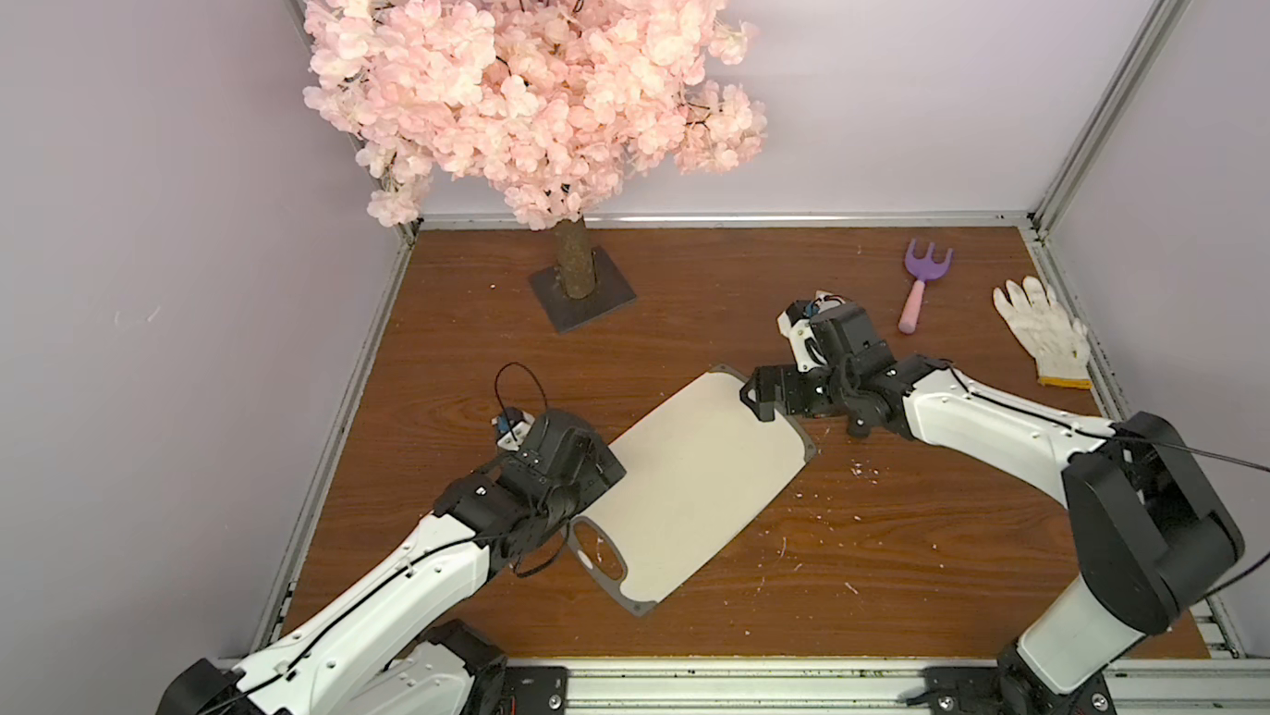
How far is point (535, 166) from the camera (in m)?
0.768
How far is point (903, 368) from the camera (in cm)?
68.5
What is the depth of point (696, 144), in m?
0.827
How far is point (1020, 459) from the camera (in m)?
0.540
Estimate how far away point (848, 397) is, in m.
0.711
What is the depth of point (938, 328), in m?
1.081
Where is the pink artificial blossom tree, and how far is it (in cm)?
(575, 61), 77.6 cm
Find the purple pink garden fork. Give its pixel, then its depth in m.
(924, 269), 1.147 m
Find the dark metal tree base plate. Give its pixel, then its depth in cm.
(610, 290), 114.1 cm
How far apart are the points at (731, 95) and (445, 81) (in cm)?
33.1
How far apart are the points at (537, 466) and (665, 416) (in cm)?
36.9
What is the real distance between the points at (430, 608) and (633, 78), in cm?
51.7
